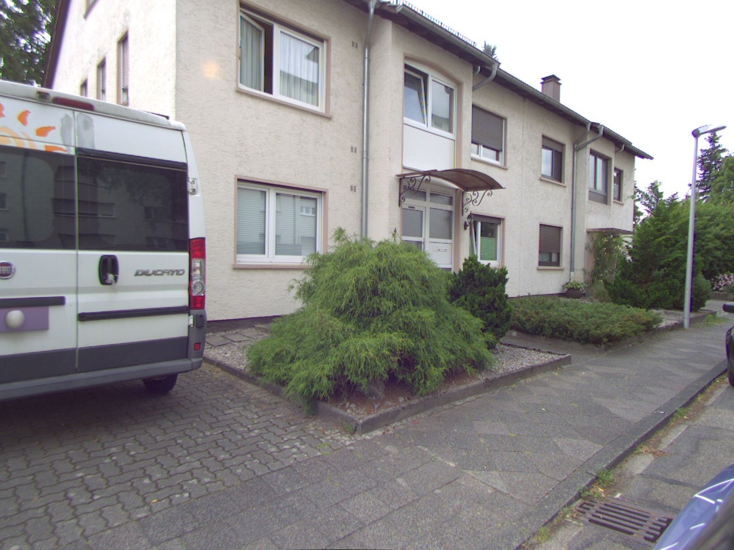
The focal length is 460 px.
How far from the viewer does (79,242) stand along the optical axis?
321 centimetres

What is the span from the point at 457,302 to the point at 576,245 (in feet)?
38.7

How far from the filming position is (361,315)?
4.57m

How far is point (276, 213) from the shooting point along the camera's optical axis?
804 cm

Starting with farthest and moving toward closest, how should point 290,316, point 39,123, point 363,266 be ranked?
point 290,316, point 363,266, point 39,123

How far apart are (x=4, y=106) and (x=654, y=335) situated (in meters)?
10.6

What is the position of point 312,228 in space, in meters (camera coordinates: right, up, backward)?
(-1.04, 0.87, -8.63)

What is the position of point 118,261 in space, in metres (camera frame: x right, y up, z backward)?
(-1.91, 0.10, -3.40)

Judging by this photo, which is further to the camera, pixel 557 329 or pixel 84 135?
pixel 557 329

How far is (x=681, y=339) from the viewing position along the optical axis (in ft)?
30.1

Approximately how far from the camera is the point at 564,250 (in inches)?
631

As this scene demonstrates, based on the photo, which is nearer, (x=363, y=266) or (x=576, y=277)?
(x=363, y=266)

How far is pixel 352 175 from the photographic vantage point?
8996 mm

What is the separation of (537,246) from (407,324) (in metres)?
11.3

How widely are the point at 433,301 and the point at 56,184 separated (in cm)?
364

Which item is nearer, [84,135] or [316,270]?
[84,135]

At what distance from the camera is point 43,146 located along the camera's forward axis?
3.14m

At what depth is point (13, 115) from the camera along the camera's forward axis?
3017 mm

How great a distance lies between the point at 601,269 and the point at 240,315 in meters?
13.2

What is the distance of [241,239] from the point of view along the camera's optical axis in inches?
298

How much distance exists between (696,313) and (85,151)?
14.0 m

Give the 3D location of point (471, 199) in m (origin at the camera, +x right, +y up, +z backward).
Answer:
(2.38, 1.67, -10.55)

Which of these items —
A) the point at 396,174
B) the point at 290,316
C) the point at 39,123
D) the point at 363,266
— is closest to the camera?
the point at 39,123
